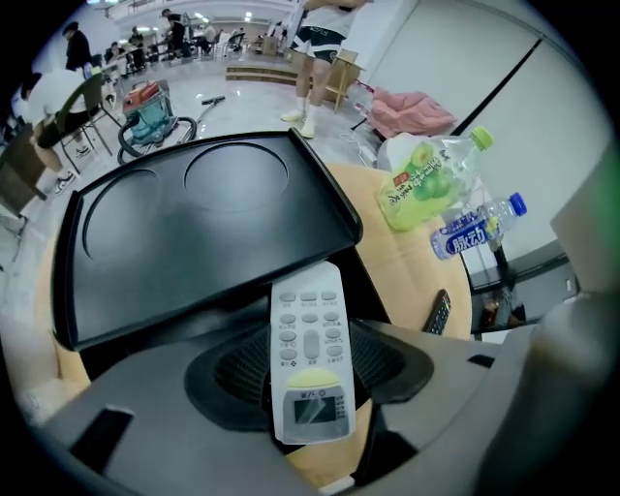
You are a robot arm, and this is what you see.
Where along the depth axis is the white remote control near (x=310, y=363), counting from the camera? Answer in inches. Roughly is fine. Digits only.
3

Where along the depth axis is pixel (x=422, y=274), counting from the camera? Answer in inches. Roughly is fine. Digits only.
9

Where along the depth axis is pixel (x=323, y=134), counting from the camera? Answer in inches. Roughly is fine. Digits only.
46

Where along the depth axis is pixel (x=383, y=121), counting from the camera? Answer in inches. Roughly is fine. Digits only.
41

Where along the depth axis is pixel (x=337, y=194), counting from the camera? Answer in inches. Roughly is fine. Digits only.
4

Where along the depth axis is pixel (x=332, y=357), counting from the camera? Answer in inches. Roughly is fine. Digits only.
3

